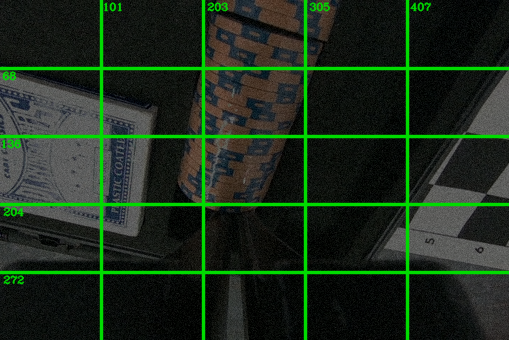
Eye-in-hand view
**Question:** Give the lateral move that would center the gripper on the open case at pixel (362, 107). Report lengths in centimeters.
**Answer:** 6.0 cm to the right

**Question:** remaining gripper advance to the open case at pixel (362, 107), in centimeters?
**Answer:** 3.0 cm

